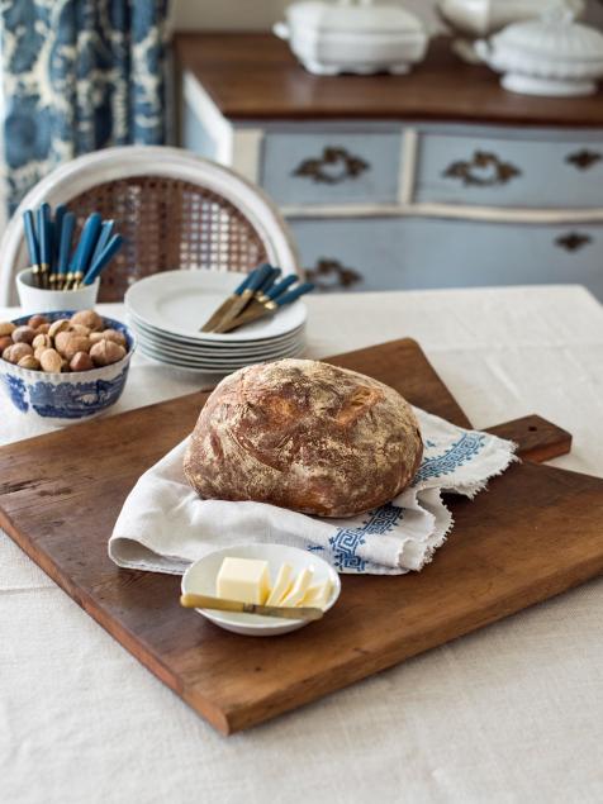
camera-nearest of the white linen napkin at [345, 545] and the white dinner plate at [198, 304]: white linen napkin
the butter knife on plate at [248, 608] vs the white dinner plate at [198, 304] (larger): white dinner plate
